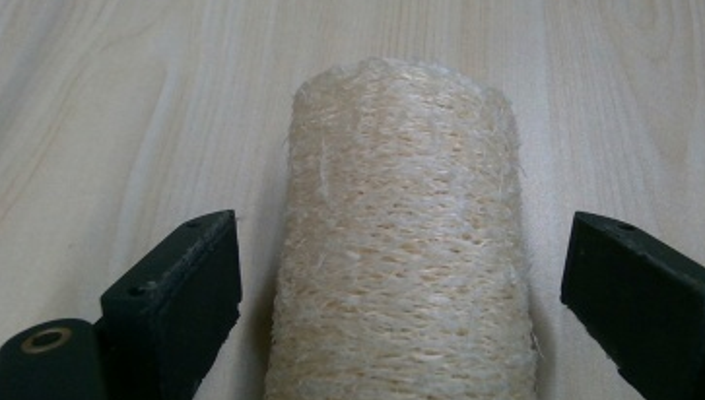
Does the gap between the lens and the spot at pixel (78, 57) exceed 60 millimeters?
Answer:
Yes
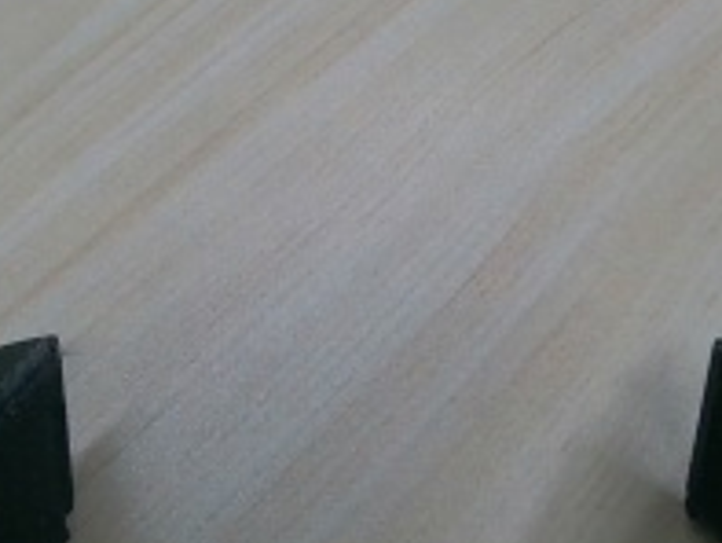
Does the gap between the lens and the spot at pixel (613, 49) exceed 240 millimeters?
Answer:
No
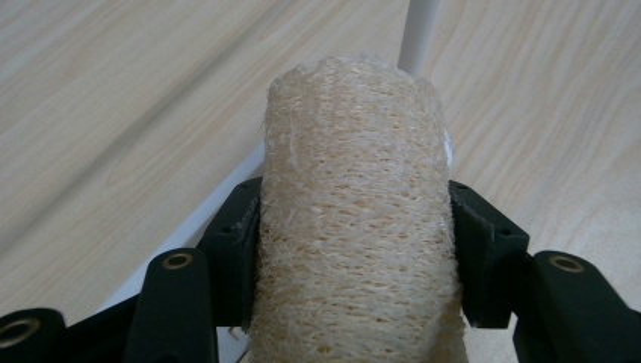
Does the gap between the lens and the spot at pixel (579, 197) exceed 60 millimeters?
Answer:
Yes
